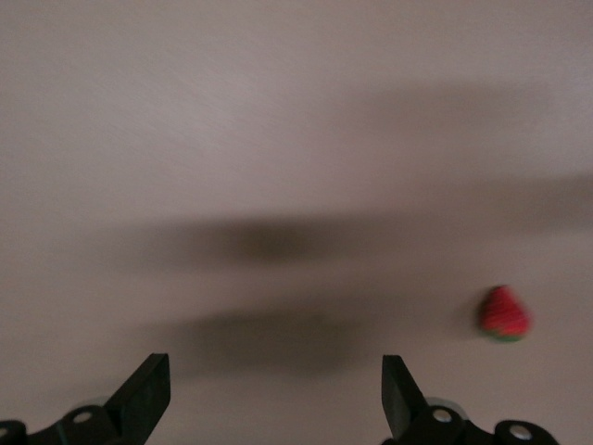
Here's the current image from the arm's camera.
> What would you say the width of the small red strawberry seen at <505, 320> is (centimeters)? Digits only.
3.1
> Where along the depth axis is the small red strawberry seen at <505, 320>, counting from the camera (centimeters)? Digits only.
25.3
